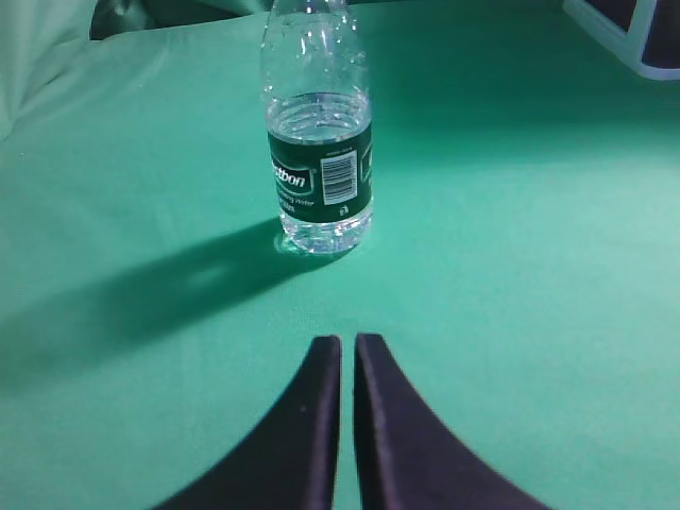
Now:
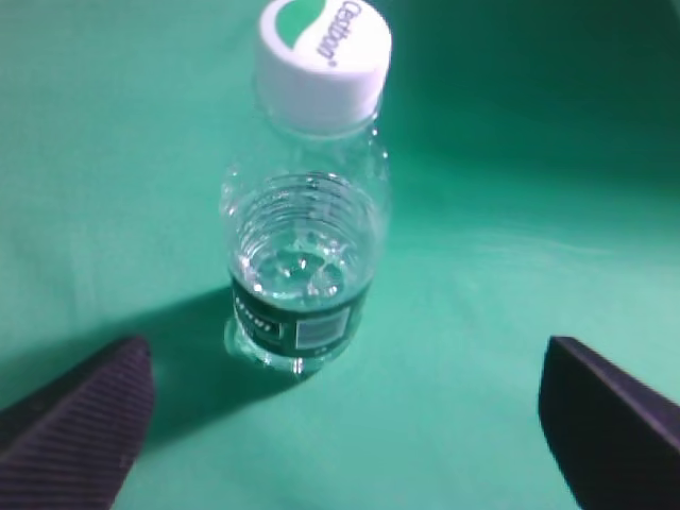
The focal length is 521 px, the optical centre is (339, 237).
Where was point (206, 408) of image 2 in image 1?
[266, 281]
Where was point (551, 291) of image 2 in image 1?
[522, 190]
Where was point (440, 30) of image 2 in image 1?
[409, 69]
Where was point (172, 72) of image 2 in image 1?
[216, 118]
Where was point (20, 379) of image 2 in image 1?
[127, 283]
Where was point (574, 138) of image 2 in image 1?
[524, 109]
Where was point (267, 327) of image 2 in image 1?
[301, 183]
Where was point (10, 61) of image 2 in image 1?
[100, 127]
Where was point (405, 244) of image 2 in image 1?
[403, 180]
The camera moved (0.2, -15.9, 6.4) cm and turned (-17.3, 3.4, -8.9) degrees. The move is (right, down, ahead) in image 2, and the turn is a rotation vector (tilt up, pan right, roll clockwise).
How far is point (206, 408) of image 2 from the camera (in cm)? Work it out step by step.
Match in image 1: (266, 281)
Lens distortion: small
With the camera's turn undone = (266, 281) rotated by (17.3, -3.4, 8.9) degrees = (238, 107)
Shift in y = 107 - 408 = -301 px
Pixels from centre = 107 - 237 = -130 px
Depth = (focal length * move down - pixels from centre * move ahead) / shift = (521 * (-15.9) - (-130) * 6.4) / (-301) = (-8283.9 - (-832)) / (-301) = -7451.9 / (-301) = 24.8 cm
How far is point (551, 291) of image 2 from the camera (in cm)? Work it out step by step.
Match in image 1: (522, 190)
Lens distortion: small
With the camera's turn undone = (522, 190) rotated by (17.3, -3.4, 8.9) degrees = (517, 54)
Shift in y = 54 - 291 = -237 px
Pixels from centre = 54 - 237 = -183 px
Depth = (focal length * move down - pixels from centre * move ahead) / shift = (521 * (-15.9) - (-183) * 6.4) / (-237) = (-8283.9 - (-1171.2)) / (-237) = -7112.7 / (-237) = 30.0 cm
